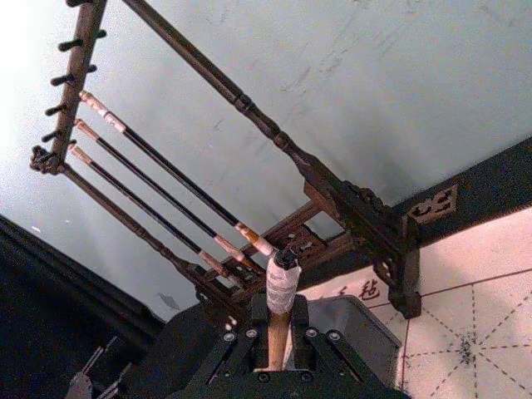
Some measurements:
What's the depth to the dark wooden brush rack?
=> It's roughly 273 mm from the lens.
